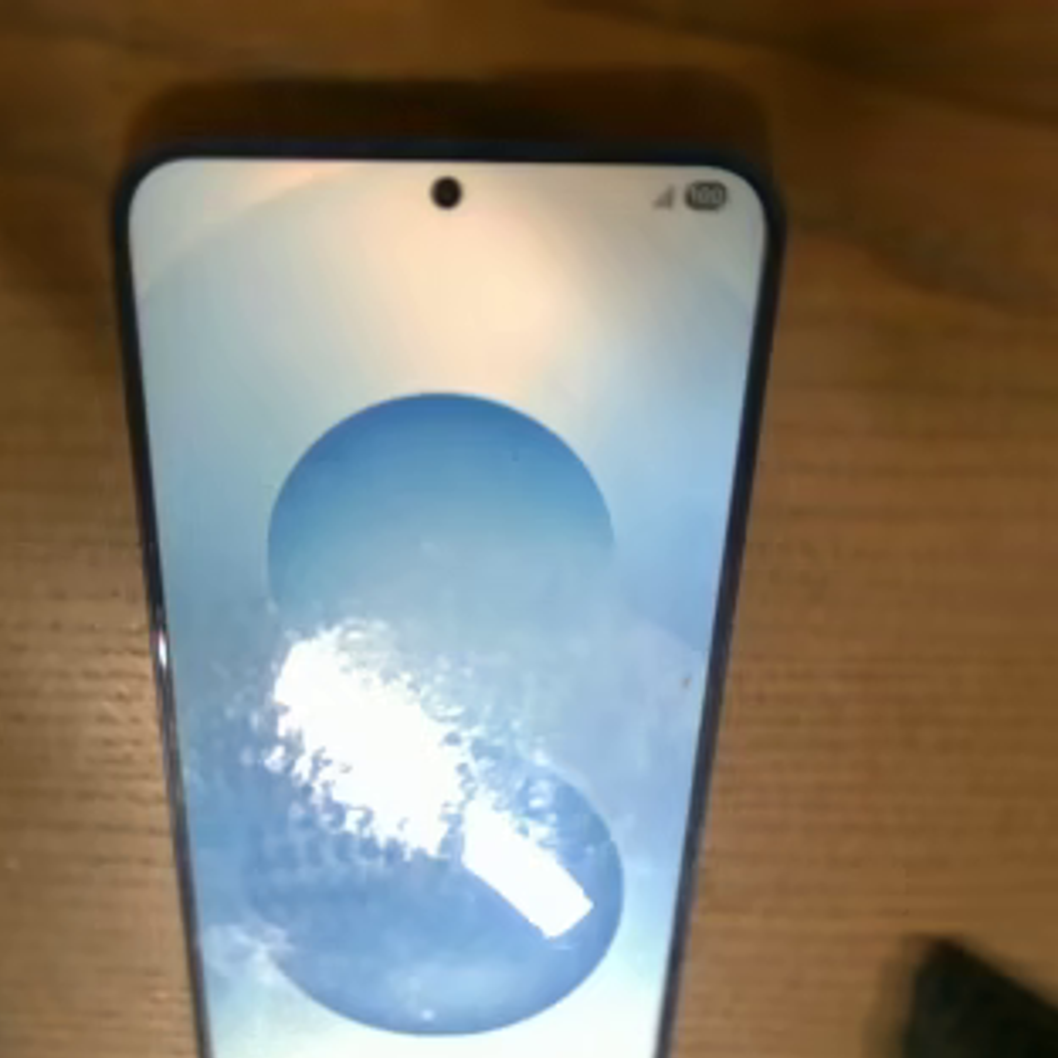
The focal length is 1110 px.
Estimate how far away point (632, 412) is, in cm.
13.3
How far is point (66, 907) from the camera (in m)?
0.173
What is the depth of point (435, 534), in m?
0.141
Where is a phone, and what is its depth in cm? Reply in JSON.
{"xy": [445, 327], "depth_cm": 13.0}
